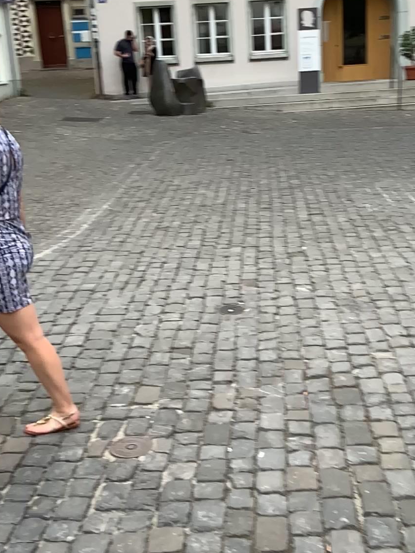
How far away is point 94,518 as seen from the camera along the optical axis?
2.92 metres

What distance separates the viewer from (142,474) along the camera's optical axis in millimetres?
3193

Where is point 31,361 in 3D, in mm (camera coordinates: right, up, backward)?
(-777, -374, -3505)

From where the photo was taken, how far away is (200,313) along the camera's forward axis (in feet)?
16.3

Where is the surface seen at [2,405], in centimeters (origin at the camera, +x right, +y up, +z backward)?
(-100, -63, -388)

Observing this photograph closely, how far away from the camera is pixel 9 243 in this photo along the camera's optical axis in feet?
11.0

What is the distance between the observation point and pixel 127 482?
315 centimetres

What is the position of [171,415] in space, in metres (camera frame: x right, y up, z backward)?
(-0.17, -0.65, -3.67)

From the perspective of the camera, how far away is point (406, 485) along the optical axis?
301 centimetres

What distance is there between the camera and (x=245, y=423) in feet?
11.7

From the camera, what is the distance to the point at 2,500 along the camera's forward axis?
10.0 ft

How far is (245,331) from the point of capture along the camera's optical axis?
4.66 metres
